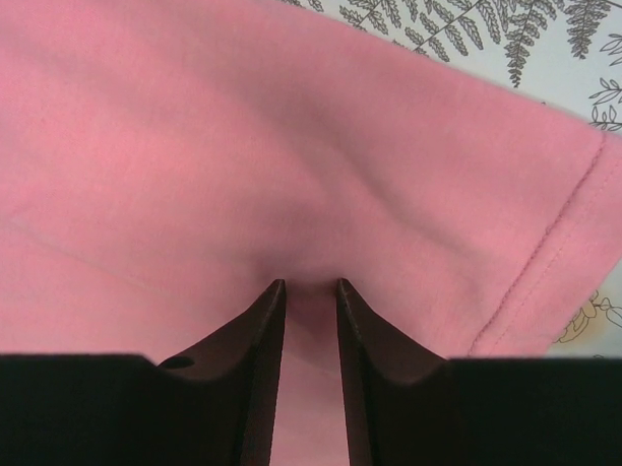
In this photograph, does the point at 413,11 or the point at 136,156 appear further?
the point at 136,156

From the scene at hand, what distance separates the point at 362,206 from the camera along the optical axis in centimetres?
14.2

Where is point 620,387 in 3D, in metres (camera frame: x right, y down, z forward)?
(0.025, 0.012, 0.032)

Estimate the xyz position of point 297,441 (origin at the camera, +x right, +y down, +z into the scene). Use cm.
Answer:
(-0.6, 9.4, 17.9)

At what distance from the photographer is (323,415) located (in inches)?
6.84

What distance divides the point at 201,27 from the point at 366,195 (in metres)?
0.077

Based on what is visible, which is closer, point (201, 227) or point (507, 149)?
point (507, 149)

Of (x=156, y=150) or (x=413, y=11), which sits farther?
(x=156, y=150)

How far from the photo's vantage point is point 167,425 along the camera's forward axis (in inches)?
1.67

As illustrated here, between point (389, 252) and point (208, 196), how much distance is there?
6.9cm

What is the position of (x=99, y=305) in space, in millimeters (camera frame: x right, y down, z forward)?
(-90, 31, 169)

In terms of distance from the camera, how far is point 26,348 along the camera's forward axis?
0.581 ft

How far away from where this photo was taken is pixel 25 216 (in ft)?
0.520

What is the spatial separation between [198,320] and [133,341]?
34mm

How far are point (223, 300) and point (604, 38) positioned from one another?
0.155m

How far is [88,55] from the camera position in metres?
0.136

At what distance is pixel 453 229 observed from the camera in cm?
14.1

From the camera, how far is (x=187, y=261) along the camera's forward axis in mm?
157

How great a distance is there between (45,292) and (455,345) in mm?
173

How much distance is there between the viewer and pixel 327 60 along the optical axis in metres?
0.128

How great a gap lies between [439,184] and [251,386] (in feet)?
0.310
